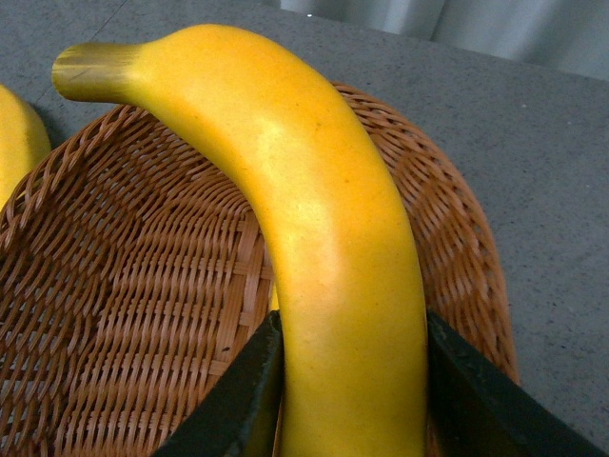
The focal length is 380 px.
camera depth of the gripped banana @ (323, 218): 0.080 m
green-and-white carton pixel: Green-and-white carton not found
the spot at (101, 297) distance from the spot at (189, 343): 0.060 m
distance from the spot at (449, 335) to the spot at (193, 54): 0.090 m
